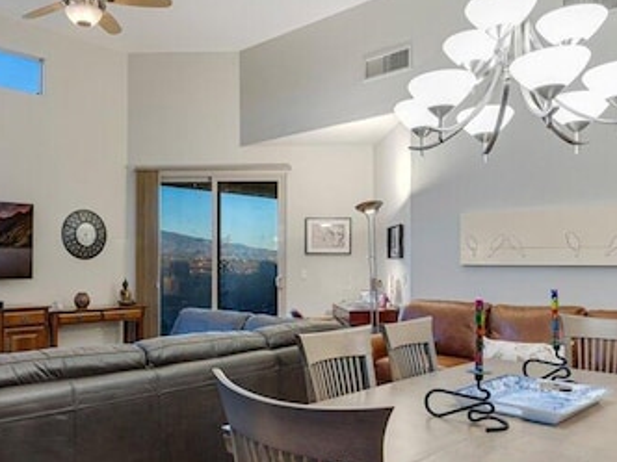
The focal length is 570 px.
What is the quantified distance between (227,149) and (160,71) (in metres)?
1.36

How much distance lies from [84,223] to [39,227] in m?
0.56

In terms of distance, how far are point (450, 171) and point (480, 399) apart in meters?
3.78

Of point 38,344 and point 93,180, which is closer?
point 38,344

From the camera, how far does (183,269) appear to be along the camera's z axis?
7317 mm

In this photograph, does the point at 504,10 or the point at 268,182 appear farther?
the point at 268,182

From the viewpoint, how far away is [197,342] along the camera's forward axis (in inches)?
108

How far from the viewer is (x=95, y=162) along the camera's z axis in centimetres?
699

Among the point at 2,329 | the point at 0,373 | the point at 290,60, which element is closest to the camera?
the point at 0,373

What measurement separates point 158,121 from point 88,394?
566 cm

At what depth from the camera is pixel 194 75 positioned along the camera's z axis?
733 cm

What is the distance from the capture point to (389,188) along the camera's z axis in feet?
22.1

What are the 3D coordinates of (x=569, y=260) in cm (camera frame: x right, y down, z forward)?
(203, 26, 483)

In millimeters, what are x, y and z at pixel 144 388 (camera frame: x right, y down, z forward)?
(-724, 694, 2372)

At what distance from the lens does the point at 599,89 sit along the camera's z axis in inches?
110

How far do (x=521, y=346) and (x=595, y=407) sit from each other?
1.73 m

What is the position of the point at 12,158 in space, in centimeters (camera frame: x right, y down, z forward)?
(-342, -83, 621)

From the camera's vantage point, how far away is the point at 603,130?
15.6ft

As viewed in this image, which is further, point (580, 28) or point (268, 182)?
point (268, 182)

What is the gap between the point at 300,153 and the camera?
24.0 ft

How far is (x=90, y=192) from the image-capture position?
6.91m

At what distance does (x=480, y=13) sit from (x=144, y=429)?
2265 mm

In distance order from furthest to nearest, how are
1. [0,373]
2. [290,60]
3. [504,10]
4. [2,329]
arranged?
[290,60], [2,329], [504,10], [0,373]
